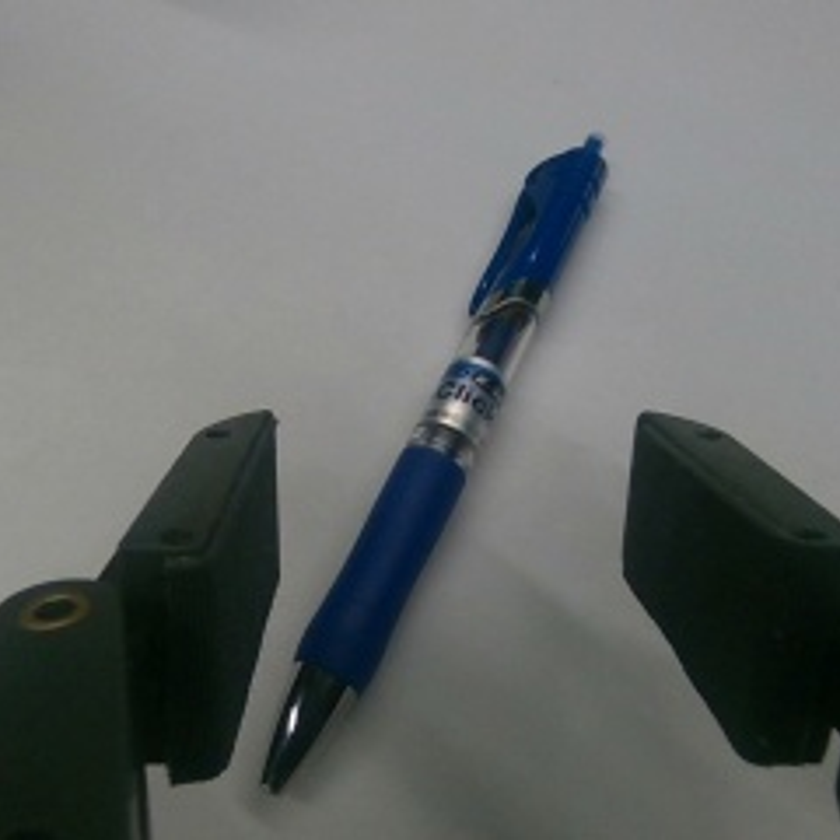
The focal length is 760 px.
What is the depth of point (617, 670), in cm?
10.9
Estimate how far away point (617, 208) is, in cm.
17.0
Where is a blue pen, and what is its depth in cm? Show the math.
Pixel: (425, 502)
Edge pixels: (405, 448), (465, 478)
Apparent size = sqrt((465 - 405)^2 + (478 - 448)^2) = 67 px
Real size ≈ 1.1 cm
Depth = focal length * real size / apparent size = 760 * 1.1 / 67 = 12.5 cm
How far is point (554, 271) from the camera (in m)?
0.151
